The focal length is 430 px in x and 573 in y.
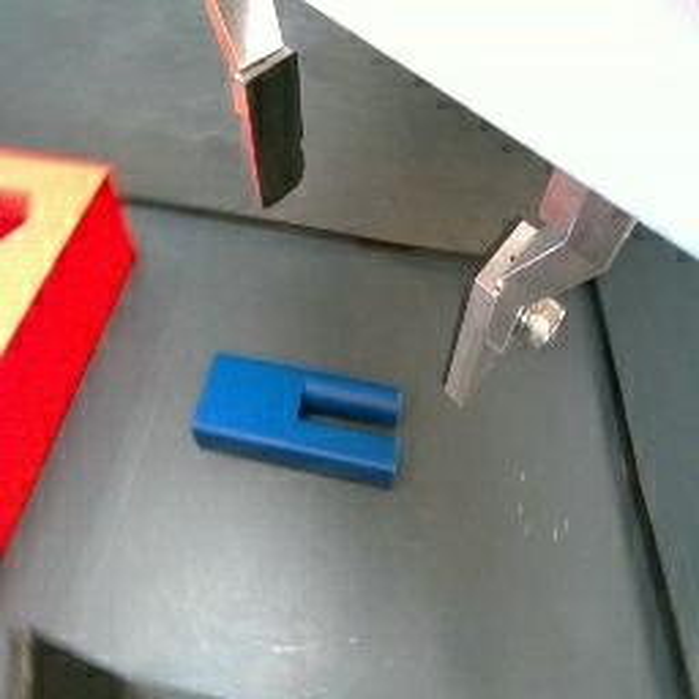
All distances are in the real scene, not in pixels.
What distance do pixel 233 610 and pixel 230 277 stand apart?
5.96 inches

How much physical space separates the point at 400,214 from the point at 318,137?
0.213ft

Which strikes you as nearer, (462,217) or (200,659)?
(200,659)

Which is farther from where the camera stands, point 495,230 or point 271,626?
point 495,230

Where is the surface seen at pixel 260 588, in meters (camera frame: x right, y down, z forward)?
(-0.036, 0.079, 0.187)

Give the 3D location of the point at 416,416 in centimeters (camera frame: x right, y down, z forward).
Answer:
(4.0, 2.7, 23.0)

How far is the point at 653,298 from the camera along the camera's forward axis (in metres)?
0.235

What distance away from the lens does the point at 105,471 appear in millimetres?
210

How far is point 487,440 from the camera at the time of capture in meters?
0.224

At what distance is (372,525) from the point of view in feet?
0.661

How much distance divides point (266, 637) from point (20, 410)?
136mm

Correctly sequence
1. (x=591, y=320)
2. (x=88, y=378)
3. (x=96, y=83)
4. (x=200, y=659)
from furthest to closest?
(x=96, y=83) > (x=591, y=320) > (x=88, y=378) > (x=200, y=659)

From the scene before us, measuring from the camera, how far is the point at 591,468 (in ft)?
0.716

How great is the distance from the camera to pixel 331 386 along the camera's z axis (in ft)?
0.721

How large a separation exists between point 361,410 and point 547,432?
101 mm

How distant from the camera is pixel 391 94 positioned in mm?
266

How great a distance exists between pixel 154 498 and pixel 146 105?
19.9 centimetres

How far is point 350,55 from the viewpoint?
0.871ft

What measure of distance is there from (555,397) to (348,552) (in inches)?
5.28

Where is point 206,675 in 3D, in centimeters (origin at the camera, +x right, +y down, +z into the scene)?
(-5.5, 9.9, 17.1)

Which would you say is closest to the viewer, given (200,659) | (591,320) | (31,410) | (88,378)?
(200,659)

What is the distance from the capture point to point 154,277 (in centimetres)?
27.1

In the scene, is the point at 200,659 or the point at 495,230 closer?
the point at 200,659
